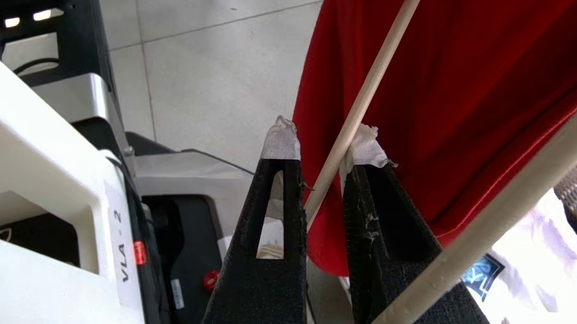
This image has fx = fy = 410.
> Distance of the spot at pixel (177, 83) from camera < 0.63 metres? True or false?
false
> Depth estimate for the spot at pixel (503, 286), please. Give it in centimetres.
roughly 44.4 centimetres
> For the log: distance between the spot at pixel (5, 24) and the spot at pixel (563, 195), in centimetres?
roughly 73.1 centimetres
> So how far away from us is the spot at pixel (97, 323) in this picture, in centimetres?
roughly 25.4 centimetres
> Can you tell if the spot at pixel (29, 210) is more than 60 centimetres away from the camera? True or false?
false
